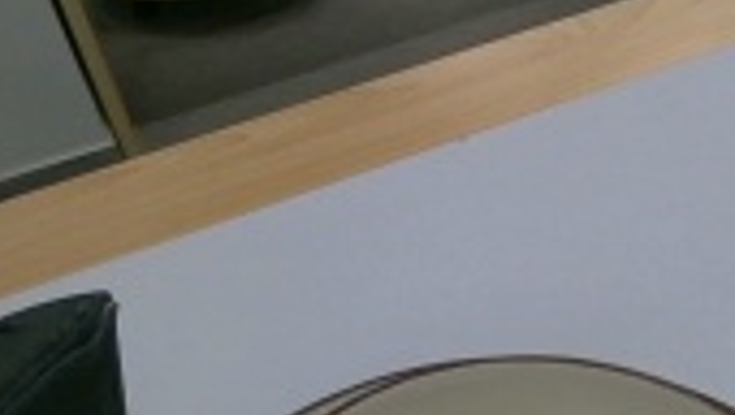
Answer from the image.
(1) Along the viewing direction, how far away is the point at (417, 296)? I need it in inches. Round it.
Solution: Looks like 12 inches.
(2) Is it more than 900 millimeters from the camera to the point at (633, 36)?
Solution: no
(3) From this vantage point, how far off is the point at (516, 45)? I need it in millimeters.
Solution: Maybe 463 millimeters.
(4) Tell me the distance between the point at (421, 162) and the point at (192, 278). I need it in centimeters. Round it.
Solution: It comes to 10 centimeters.
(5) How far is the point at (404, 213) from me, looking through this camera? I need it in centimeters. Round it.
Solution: Roughly 34 centimeters from the viewpoint.
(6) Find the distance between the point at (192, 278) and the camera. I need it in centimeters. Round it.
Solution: I'd say 33 centimeters.
